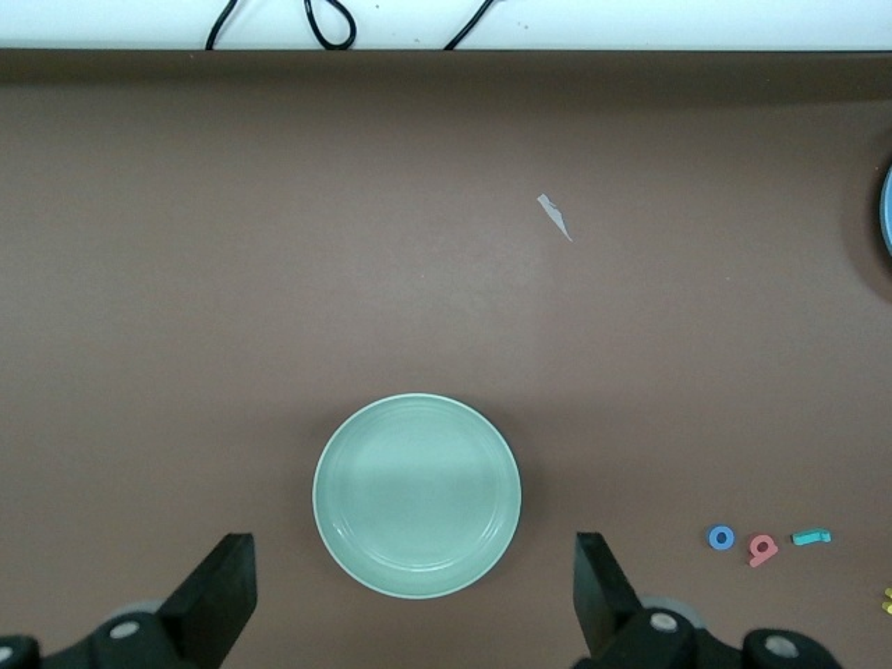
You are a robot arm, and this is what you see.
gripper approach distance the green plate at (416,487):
36.5 centimetres.
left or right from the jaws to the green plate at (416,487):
Left.
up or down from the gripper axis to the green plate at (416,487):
Down.
